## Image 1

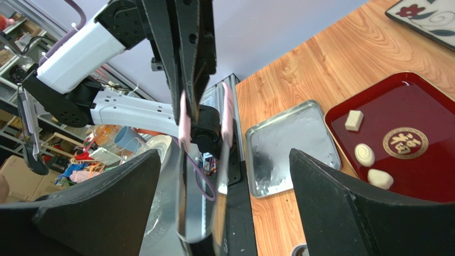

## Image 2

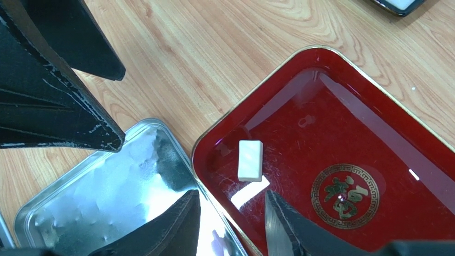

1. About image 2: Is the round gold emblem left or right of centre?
right
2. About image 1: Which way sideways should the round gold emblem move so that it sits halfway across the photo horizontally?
left
